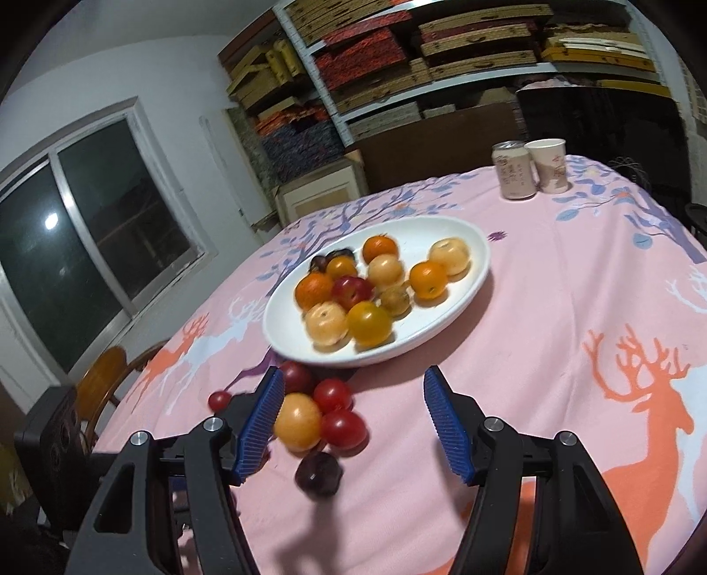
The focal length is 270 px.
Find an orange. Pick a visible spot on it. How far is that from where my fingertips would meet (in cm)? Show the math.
Where the fingertips would meet: pixel (357, 376), depth ≈ 12.9 cm
Orange: pixel (313, 290), depth ≈ 28.6 cm
Forward = object depth − fingertip depth = 28.6 − 12.9 = 15.7 cm
Right of the fingertips ≈ -4.6 cm
Down from the fingertips ≈ -4.8 cm
Straight-line distance = √(forward² + right² + down²) = √(15.7² + (-4.6)² + (-4.8)²) = 17.0 cm
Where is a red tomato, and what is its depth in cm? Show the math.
Pixel: (332, 394)
Opposite edges: (313, 398), (350, 391)
Apparent size = √((350 − 313)² + (398 − 391)²) = 38 px
Real size ≈ 2.8 cm
Depth = focal length × real size ÷ apparent size = 270 × 2.8 ÷ 38 = 19.9 cm
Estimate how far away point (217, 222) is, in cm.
138.9
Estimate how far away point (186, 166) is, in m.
1.186
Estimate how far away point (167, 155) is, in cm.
107.5
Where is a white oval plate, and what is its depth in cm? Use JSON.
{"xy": [283, 326], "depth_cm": 29.4}
